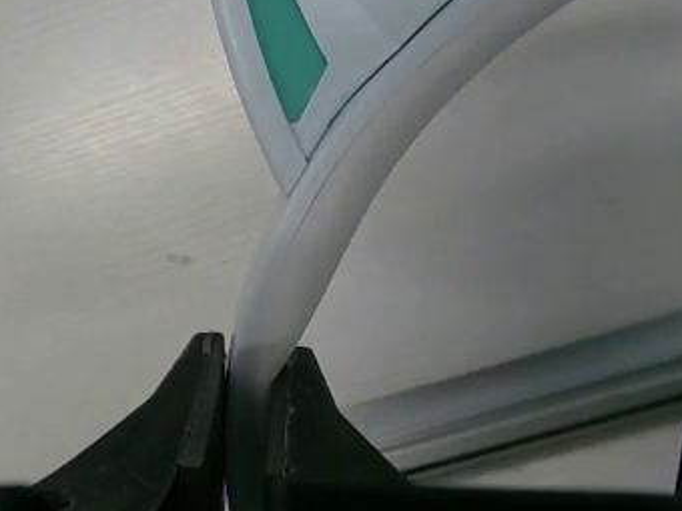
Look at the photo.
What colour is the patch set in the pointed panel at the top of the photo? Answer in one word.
Green
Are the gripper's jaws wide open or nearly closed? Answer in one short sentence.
The jaws are nearly closed.
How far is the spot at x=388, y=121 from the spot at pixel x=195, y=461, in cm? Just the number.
5.7
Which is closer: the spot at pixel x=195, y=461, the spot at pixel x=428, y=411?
spot at pixel x=195, y=461
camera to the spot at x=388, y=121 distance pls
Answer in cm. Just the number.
11.6
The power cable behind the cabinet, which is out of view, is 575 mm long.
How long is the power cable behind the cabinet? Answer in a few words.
575 mm
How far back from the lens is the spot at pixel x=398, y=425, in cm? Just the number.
33.7
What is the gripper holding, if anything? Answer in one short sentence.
It is holding a smooth, pale, curved strip.
